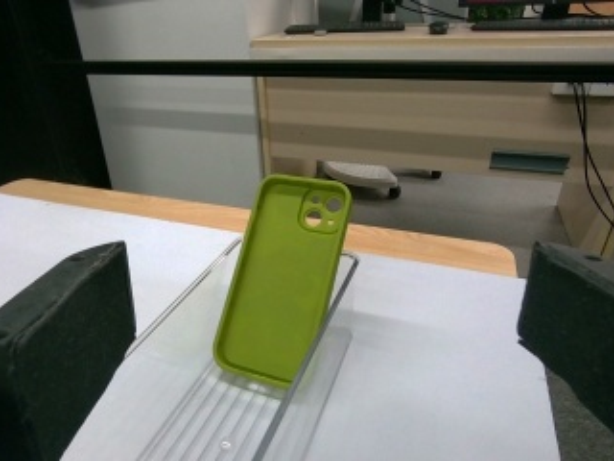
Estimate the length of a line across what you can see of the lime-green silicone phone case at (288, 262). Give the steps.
Actual size ≈ 15.3 cm
Edges: (255, 382), (313, 178)
Size in pixels = √((313 − 255)² + (382 − 178)²) = 212 px
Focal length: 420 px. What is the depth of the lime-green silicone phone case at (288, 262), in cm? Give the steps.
Depth = focal length × actual size / size in pixels = 420 × 15.3 / 212 = 30.3 cm
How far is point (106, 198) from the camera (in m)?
0.649
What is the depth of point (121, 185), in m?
1.942
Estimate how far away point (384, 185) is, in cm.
195.0
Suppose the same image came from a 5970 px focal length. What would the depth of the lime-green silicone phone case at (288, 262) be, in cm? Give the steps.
Depth = focal length × actual size / size in pixels = 5970 × 15.3 / 212 = 430.9 cm
